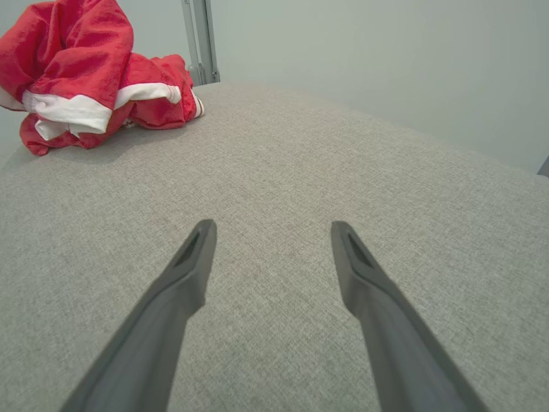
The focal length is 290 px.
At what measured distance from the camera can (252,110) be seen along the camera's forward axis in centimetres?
37.7

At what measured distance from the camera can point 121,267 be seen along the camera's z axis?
18.5cm

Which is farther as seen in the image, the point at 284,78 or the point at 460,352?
the point at 284,78

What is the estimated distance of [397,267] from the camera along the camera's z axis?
0.177 m

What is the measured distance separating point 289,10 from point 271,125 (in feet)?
1.760

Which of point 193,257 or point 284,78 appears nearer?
point 193,257

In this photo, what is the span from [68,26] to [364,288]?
1.249ft

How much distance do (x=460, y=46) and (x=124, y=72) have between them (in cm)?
53.9

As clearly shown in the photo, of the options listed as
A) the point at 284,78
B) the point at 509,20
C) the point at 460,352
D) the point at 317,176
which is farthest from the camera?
the point at 284,78

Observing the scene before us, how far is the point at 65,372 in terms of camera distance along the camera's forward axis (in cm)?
14.1

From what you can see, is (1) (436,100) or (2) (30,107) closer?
(2) (30,107)

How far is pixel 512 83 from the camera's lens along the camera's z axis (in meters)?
0.475

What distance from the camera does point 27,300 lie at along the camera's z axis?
17.4cm

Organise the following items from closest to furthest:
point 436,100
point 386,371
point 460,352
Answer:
point 386,371
point 460,352
point 436,100

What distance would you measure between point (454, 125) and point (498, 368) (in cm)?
54.9

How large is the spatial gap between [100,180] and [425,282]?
0.272 metres

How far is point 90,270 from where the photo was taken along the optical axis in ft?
0.608

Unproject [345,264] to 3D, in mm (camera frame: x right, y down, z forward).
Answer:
(21, 18, 89)

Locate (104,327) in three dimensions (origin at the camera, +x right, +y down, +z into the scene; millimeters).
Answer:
(-94, 68, 156)

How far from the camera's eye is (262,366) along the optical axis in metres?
0.137

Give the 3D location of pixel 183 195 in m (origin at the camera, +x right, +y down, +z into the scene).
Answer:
(-0.075, -0.008, 0.235)

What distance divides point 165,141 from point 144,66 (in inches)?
3.00

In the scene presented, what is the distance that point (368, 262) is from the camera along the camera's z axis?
88 millimetres
